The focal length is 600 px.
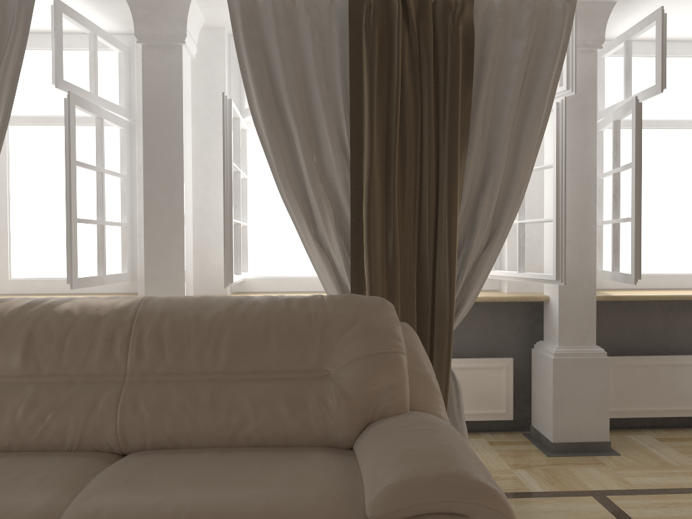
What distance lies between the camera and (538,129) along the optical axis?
271cm

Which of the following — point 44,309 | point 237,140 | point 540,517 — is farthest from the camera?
point 237,140

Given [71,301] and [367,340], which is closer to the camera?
[367,340]

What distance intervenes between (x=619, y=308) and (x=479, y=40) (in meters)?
1.80

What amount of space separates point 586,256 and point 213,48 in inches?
91.2

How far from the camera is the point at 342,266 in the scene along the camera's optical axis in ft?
8.76

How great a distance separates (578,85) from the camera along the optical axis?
10.1 ft

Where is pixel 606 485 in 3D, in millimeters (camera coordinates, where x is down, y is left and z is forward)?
(1008, -1162, 2673)

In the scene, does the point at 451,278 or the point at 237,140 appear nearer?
the point at 451,278

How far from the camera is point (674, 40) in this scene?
3607mm

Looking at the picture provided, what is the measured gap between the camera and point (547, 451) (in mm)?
3111

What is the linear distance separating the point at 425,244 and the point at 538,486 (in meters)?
1.19

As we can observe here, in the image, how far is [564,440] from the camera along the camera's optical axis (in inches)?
121

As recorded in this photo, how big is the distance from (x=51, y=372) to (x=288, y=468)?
2.78 feet

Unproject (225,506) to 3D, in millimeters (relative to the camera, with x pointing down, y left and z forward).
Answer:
(575, 281, 1395)

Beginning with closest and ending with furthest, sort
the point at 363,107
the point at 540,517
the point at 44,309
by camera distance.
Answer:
the point at 44,309
the point at 540,517
the point at 363,107

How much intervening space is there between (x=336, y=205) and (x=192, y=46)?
47.4 inches

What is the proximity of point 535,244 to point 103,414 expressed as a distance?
8.32ft

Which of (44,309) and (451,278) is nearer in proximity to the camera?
(44,309)

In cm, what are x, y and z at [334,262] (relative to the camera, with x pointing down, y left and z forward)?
(1, 5, 271)

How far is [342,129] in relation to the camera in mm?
2682

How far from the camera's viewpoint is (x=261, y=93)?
2643 millimetres

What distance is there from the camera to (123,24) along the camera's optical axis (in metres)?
3.30
